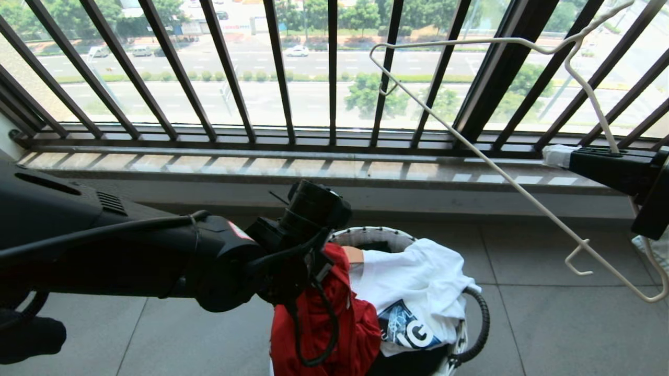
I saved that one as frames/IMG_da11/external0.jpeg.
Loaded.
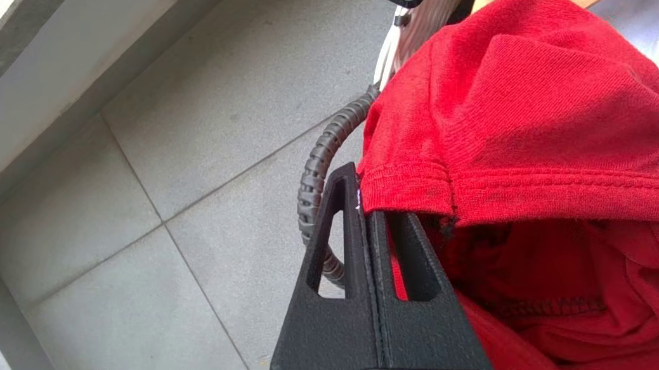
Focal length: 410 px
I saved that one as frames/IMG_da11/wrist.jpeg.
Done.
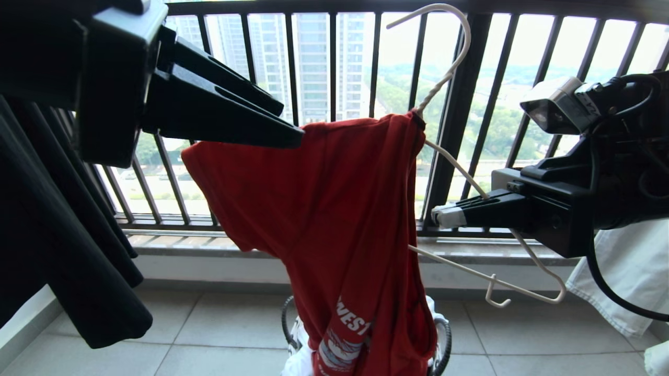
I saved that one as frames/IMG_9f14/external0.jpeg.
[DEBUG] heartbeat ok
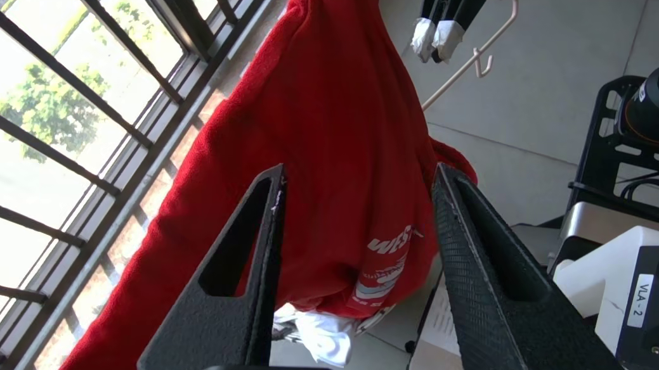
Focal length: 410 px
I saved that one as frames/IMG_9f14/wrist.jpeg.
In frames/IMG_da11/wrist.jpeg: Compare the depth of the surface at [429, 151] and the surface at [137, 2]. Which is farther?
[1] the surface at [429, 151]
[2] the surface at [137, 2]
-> 2
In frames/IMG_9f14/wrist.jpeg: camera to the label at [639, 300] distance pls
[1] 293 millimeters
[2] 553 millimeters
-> 1
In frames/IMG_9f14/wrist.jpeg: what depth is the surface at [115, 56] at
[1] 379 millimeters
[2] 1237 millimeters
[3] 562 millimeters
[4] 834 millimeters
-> 4
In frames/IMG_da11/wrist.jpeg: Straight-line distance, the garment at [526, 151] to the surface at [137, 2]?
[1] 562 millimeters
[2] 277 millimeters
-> 1
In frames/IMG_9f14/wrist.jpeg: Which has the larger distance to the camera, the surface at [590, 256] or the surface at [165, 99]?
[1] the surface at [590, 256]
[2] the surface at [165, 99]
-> 2
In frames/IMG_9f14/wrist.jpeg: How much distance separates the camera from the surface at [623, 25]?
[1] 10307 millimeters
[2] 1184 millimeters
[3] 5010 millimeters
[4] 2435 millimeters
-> 2
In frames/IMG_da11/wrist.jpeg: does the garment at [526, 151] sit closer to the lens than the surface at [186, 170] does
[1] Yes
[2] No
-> 1
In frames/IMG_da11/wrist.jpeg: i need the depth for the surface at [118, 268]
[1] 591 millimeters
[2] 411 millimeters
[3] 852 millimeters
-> 3
